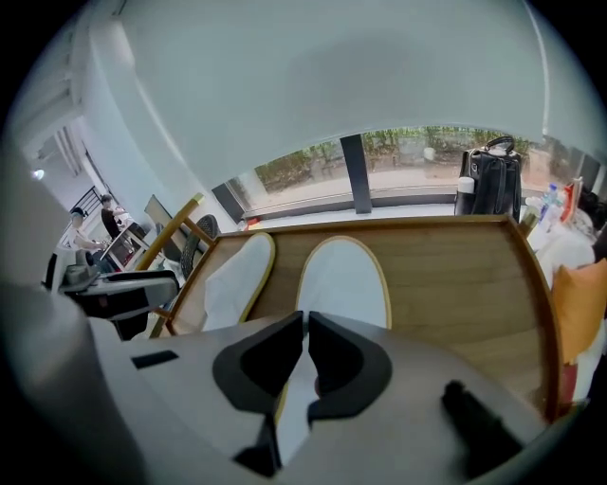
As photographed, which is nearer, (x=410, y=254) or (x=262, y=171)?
(x=410, y=254)

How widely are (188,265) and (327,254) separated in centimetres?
99.9

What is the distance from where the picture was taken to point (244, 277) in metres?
0.22

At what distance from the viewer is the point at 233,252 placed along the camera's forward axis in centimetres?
31.9

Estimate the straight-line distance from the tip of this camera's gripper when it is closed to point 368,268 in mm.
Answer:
93

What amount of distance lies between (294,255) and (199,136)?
0.82 m

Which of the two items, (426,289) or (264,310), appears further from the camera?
(264,310)

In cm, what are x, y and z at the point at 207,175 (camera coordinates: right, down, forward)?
(-59.9, -40.1, 71.8)

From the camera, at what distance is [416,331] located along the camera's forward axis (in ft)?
0.35

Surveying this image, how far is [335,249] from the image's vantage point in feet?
0.60

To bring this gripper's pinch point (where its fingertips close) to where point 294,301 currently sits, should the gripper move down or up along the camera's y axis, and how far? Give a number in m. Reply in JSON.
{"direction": "down", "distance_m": 0.029}

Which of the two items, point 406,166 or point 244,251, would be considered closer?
point 244,251

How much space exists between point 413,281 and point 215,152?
0.89 metres

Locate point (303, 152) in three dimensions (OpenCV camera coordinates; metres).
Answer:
(-0.019, -0.495, 0.719)

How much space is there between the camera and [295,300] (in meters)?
0.19

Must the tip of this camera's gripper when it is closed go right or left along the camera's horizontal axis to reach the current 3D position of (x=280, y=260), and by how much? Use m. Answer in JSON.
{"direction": "left", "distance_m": 0.038}

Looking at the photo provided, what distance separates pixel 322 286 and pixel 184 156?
107.7 cm

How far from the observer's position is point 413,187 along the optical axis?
1.955 ft

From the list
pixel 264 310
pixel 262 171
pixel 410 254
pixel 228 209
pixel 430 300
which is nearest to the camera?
pixel 430 300

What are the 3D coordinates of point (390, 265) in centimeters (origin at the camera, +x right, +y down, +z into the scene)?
(10.4, 3.0, 16.2)

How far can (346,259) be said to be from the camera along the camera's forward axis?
0.552 feet

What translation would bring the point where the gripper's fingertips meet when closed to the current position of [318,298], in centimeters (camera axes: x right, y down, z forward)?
(2.0, 1.0, 4.6)

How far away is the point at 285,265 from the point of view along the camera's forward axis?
9.15 inches

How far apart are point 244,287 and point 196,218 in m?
0.90

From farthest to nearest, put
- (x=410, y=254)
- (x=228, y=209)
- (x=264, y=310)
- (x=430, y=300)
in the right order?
(x=228, y=209) > (x=264, y=310) > (x=410, y=254) > (x=430, y=300)

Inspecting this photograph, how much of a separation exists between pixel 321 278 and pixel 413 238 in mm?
136

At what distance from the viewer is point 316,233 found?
0.809 ft
